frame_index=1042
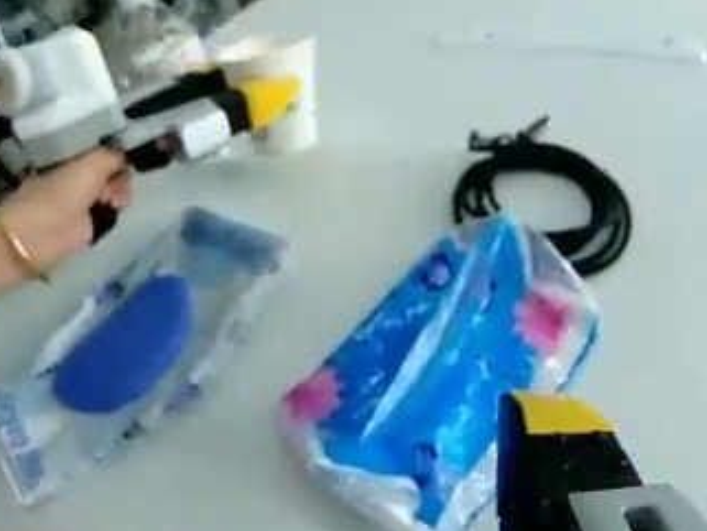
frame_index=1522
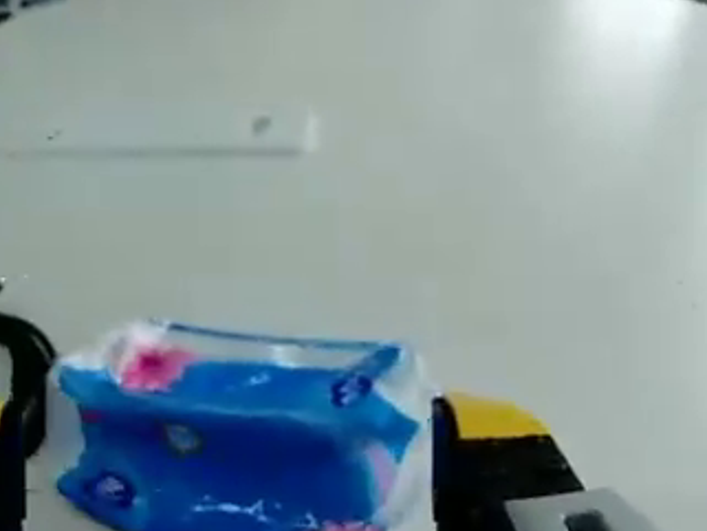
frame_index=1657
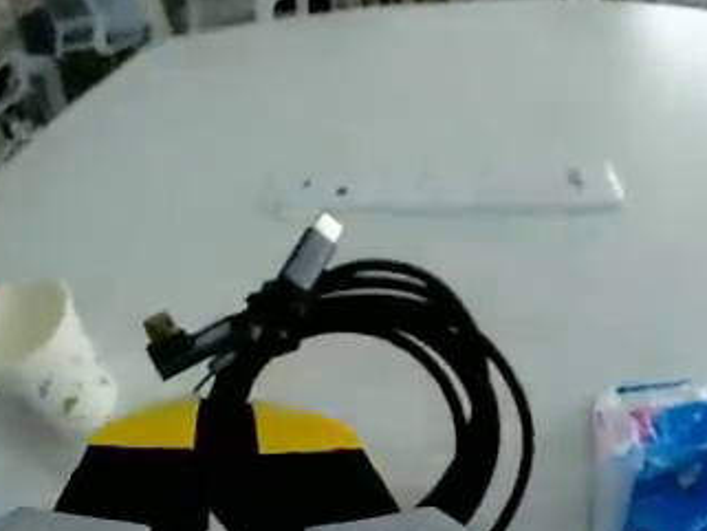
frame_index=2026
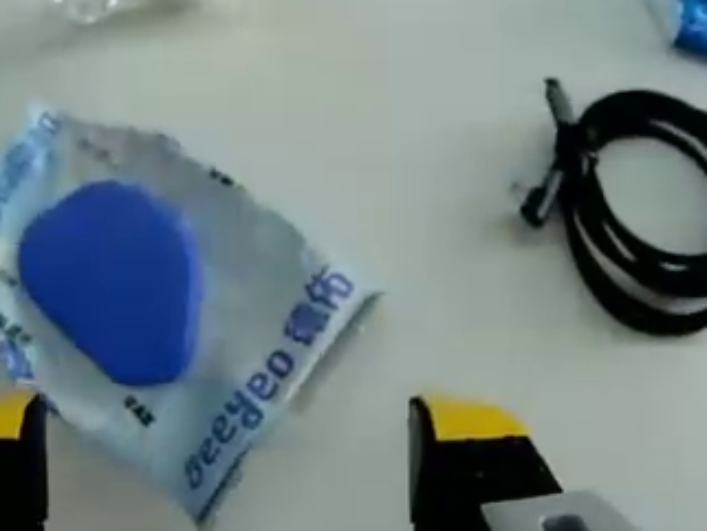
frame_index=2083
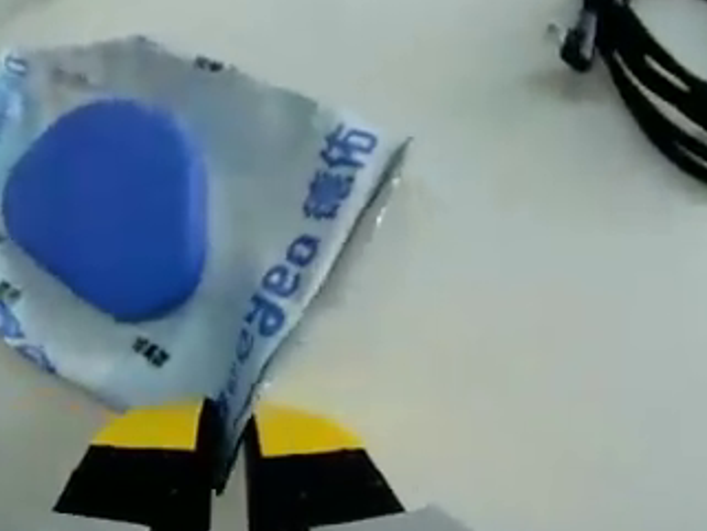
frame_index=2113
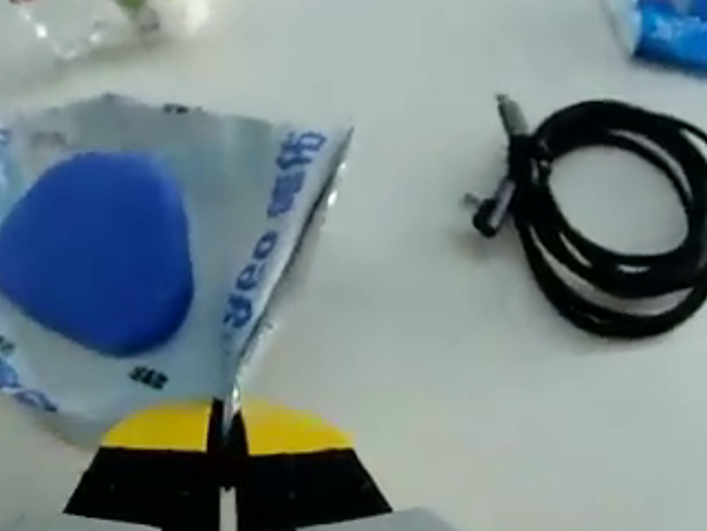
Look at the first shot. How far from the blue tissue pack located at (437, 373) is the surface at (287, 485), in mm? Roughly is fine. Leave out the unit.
80
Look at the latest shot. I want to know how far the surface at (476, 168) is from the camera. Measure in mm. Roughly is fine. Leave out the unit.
191
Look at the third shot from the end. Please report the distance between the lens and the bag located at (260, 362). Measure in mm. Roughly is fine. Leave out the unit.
151
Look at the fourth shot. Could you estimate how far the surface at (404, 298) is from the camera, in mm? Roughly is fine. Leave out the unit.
167
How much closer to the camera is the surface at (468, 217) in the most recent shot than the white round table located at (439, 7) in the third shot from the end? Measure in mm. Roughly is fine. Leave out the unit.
33
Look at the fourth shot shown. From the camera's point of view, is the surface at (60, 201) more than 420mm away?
No.
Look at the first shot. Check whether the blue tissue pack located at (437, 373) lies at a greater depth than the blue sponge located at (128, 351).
No.
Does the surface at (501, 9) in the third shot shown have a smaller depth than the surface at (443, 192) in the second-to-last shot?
No.
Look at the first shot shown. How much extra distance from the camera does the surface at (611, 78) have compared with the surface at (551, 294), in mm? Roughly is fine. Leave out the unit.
120
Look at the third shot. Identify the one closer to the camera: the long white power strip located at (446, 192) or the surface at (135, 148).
long white power strip located at (446, 192)
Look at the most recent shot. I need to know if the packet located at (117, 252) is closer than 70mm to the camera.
No.
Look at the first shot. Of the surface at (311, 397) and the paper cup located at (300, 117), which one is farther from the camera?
paper cup located at (300, 117)
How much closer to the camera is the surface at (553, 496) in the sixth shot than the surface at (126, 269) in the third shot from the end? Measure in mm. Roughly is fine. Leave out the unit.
37
